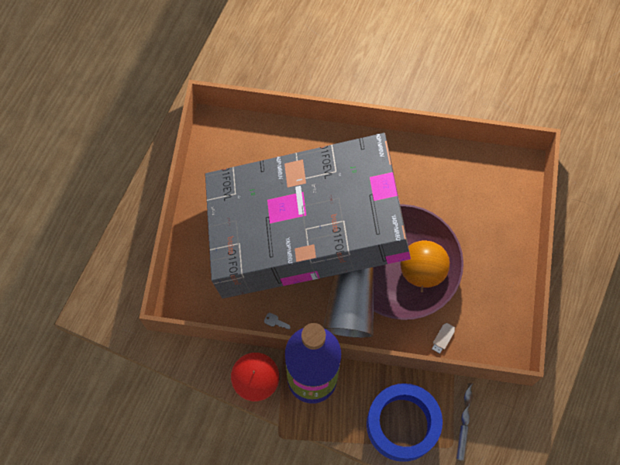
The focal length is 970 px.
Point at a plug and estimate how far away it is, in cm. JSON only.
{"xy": [443, 338], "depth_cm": 149.9}
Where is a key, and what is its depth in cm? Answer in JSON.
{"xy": [275, 321], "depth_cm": 151.3}
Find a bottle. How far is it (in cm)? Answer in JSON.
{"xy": [312, 363], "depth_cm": 127.0}
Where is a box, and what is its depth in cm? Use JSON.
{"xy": [304, 217], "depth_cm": 142.4}
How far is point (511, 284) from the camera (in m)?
1.537
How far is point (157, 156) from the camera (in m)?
1.608
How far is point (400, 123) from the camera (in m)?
1.595
